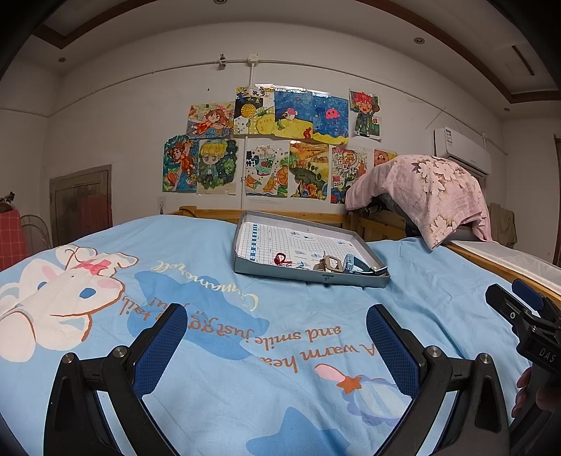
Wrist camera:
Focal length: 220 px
> At what distance from the camera does the point at <241, 397> appear?
It's 15.3 centimeters away.
> What depth does the camera see the point at <223, 102> at?
Its depth is about 113.4 centimeters.
> I need to know which is nearer the camera, the point at <159, 95> or the point at <218, 233>.
Looks like the point at <218, 233>.
> From this vantage point, how far off is the point at <230, 156>?
Its depth is about 123.0 centimeters.
> How far is the point at <363, 171> to the point at <210, 204>?
103.0 centimeters
